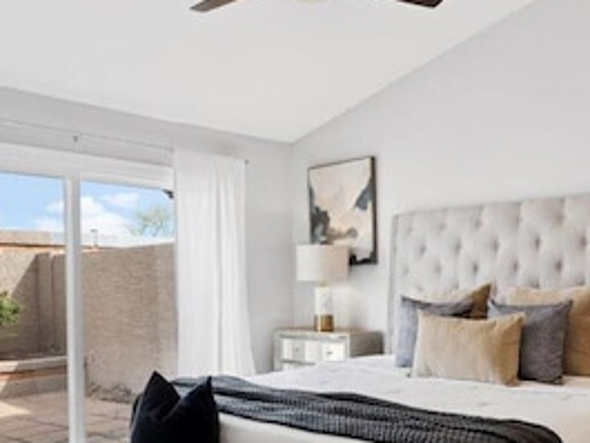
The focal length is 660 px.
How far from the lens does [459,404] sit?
261cm

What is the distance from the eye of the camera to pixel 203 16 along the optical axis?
155 inches

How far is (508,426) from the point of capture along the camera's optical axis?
81.6 inches

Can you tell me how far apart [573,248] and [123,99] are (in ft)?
10.0

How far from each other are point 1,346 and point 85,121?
156 centimetres

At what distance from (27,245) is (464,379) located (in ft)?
9.53

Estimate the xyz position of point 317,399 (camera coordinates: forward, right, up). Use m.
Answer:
(2.61, 0.10, -0.73)

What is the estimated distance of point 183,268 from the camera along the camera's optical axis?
16.0 ft

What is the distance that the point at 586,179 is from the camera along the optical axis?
3901 mm

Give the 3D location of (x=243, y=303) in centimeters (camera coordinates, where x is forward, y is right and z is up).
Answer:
(511, -38, -66)

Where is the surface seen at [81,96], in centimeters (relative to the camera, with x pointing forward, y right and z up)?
(446, -137, 79)

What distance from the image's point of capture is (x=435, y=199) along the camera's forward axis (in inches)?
185

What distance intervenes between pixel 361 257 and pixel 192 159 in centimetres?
148

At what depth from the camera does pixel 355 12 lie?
13.6 feet

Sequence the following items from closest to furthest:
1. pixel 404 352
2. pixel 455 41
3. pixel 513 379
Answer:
pixel 513 379 → pixel 404 352 → pixel 455 41

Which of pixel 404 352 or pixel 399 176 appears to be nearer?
pixel 404 352

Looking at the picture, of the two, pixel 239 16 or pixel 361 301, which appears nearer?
pixel 239 16

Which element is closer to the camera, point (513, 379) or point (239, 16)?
point (513, 379)

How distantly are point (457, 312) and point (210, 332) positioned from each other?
6.69 ft

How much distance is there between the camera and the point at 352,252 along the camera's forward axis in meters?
5.18

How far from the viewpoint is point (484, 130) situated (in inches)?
175

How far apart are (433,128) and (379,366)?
188 cm

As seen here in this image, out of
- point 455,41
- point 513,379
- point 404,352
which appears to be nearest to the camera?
point 513,379
